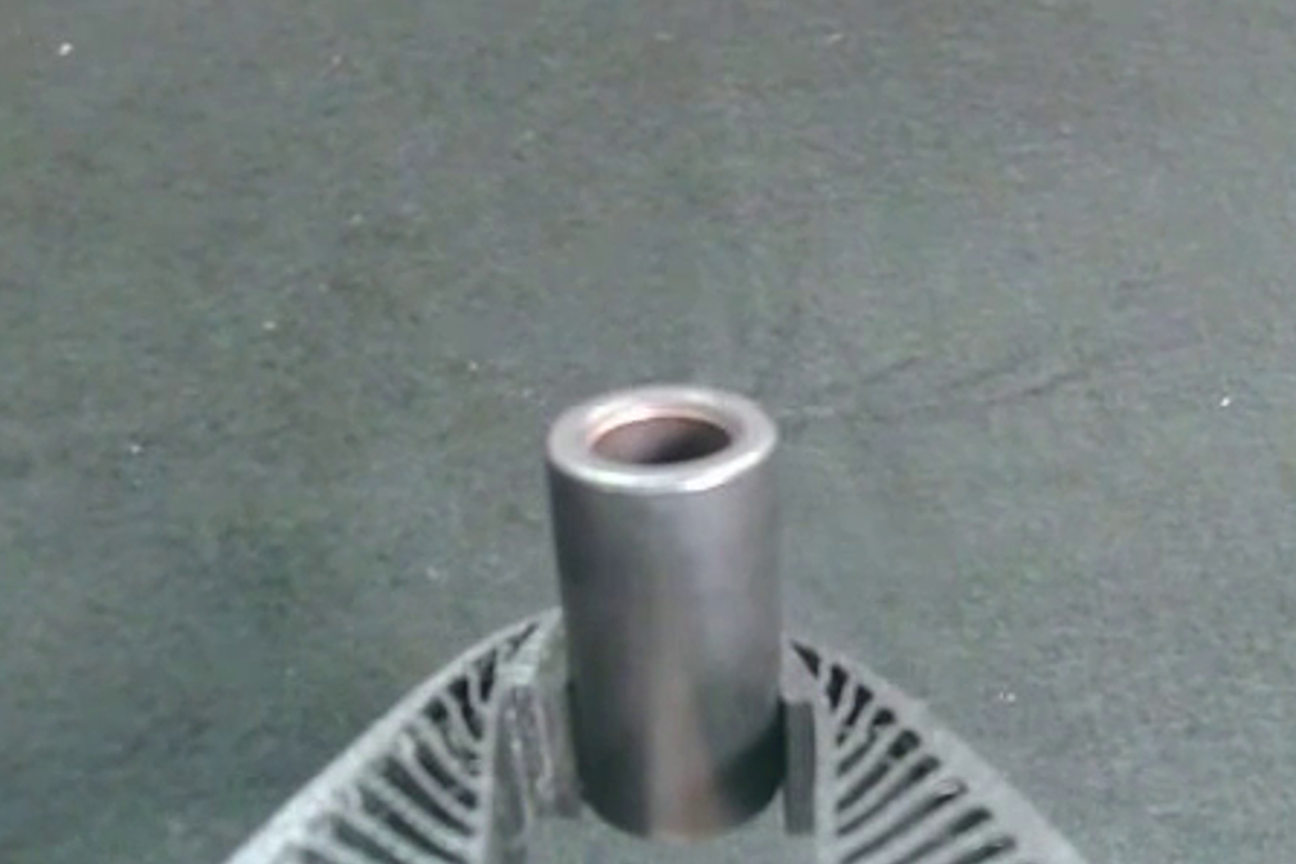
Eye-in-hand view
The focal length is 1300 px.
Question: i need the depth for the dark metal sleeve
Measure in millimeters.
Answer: ~110 mm

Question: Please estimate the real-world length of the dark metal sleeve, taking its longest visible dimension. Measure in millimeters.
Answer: ~41 mm

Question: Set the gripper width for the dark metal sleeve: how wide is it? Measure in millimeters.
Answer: ~19 mm

